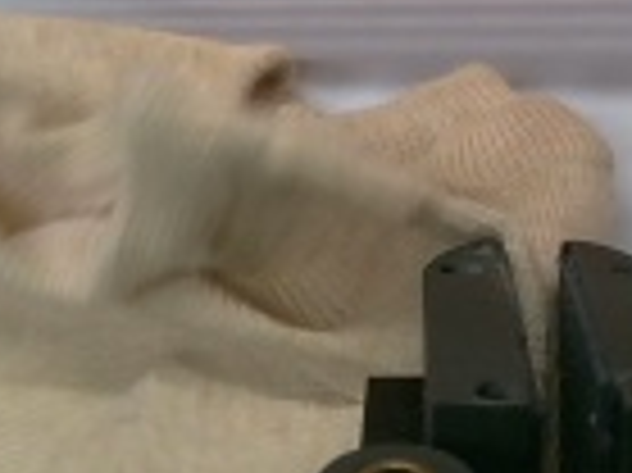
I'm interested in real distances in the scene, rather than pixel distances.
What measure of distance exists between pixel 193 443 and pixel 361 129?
0.173ft

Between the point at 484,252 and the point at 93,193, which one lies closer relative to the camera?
the point at 484,252

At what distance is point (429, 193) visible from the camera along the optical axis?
0.12 m

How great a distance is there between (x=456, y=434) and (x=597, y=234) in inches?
1.98

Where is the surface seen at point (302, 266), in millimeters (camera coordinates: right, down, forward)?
(-1, 4, 127)

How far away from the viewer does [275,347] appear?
0.12 meters

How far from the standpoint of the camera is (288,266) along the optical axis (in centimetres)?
12.8

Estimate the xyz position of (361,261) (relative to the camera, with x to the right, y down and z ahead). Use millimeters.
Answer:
(6, 3, 124)

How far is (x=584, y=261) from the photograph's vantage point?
3.80 inches

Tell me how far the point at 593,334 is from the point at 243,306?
5.4 centimetres

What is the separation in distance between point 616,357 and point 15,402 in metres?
0.09

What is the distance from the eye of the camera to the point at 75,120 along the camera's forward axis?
158 mm

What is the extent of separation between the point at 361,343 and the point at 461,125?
3.8 cm

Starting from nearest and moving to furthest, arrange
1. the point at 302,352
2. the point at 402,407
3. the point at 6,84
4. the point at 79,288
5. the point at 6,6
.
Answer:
the point at 402,407, the point at 302,352, the point at 79,288, the point at 6,84, the point at 6,6

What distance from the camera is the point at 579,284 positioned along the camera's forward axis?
0.301 ft

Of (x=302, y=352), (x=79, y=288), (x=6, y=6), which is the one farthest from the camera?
(x=6, y=6)

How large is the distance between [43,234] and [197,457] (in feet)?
0.17

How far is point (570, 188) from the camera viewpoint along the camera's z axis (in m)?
0.12

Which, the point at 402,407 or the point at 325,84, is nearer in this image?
the point at 402,407

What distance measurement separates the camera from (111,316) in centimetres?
13.4

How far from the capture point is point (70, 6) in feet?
0.68

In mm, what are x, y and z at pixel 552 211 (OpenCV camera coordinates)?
(28, -3, 115)

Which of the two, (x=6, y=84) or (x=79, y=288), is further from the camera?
(x=6, y=84)
